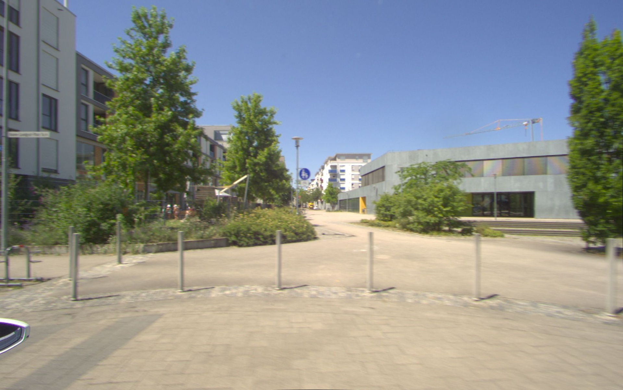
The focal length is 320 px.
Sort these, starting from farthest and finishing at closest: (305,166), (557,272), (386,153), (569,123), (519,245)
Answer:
(386,153)
(305,166)
(519,245)
(569,123)
(557,272)

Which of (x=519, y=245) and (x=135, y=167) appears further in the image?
(x=519, y=245)

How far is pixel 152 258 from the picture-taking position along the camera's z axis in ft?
25.7

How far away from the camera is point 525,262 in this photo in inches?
308

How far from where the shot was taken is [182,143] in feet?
38.3

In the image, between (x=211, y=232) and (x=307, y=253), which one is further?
(x=211, y=232)

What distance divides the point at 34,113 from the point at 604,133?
2942 cm

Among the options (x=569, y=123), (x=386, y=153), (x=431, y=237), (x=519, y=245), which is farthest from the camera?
(x=386, y=153)

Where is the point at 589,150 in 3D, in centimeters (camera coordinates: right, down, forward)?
(800, -140, 919)

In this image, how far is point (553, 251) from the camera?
984 centimetres

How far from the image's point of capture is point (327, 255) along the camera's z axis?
8.44 meters

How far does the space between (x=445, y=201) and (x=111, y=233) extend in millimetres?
14315

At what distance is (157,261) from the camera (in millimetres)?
7500

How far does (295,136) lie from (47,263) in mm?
11070

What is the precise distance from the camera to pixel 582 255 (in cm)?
900

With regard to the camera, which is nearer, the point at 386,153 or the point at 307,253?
the point at 307,253

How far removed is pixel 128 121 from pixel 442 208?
14172 mm

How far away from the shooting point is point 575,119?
955 centimetres

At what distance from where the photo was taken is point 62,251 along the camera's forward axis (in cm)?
883

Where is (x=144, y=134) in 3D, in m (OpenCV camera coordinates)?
(-7.16, -2.74, 13.58)

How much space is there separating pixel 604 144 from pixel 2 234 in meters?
18.3

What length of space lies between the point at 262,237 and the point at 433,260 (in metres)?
6.12

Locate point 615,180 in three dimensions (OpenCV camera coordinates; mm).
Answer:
(8484, -539, 8915)
